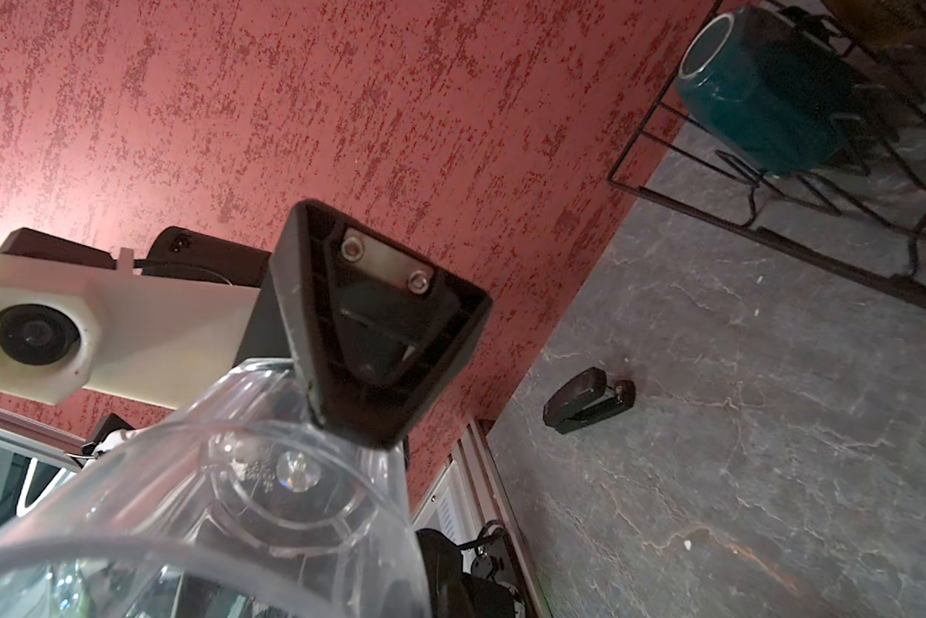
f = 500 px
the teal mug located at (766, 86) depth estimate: 0.347 metres.
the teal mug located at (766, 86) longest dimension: 0.129 metres.
